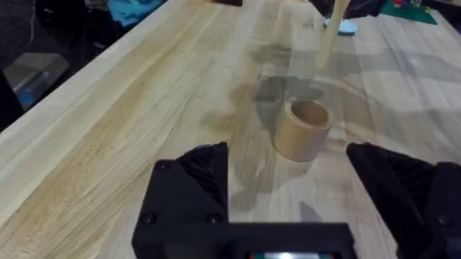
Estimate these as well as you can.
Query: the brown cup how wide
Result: Roughly 5.7 cm
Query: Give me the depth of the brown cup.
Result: Roughly 28.6 cm
